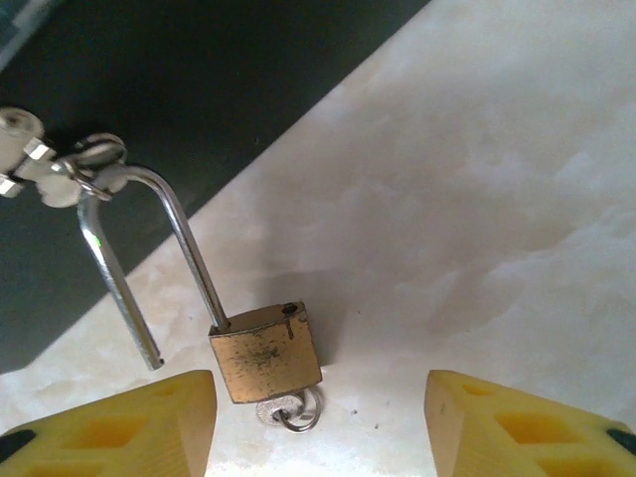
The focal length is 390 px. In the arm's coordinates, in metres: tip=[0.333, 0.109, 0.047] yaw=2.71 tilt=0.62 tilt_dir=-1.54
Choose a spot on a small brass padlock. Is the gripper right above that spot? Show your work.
Small brass padlock: at (266, 354)
Where the gripper would land: (353, 359)
Offset right in the picture ~ -0.022 m
Offset up in the picture ~ 0.004 m
Picture right, in the arm's axes = (cos(yaw), sin(yaw)) = (cos(2.71), sin(2.71)) = (-0.908, 0.418)
Picture up, in the arm's axes = (-sin(yaw), cos(yaw)) = (-0.418, -0.908)
Move = offset right * picture right + offset up * picture up = -0.022 * (-0.908, 0.418) + 0.004 * (-0.418, -0.908) = (0.018, -0.013) m
New position = tip + move = (0.333, 0.109) + (0.018, -0.013) = (0.351, 0.096) m
Length of the move = sqrt(0.018**2 + (-0.013)**2) = 0.022 m
Lined up (within 0.02 m)? 0.022 >= 0.02, so no
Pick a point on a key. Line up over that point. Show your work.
Key: at (280, 411)
Where the gripper would land: (353, 359)
Offset right in the picture ~ -0.025 m
Offset up in the picture ~ -0.019 m
Picture right, in the arm's axes = (cos(yaw), sin(yaw)) = (cos(2.71), sin(2.71)) = (-0.908, 0.418)
Picture up, in the arm's axes = (-sin(yaw), cos(yaw)) = (-0.418, -0.908)
Move = offset right * picture right + offset up * picture up = -0.025 * (-0.908, 0.418) + (-0.019) * (-0.418, -0.908) = (0.031, 0.007) m
New position = tip + move = (0.333, 0.109) + (0.031, 0.007) = (0.364, 0.116) m
Length of the move = sqrt(0.031**2 + 0.007**2) = 0.032 m
Lined up already (within 0.02 m)? 0.032 >= 0.02, so no
